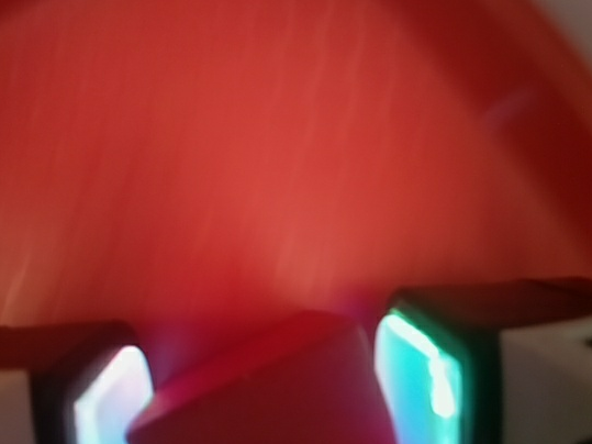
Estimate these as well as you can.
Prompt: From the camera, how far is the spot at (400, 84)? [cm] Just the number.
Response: 9.6

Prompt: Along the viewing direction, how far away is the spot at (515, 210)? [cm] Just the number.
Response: 9.7

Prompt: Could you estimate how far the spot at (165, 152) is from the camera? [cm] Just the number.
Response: 8.6

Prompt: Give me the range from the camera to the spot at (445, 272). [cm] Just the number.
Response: 9.3

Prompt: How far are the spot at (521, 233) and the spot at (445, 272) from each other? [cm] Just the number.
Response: 2.4

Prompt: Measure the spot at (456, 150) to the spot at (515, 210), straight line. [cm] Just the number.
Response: 2.2

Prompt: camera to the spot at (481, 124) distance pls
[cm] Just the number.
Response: 9.8

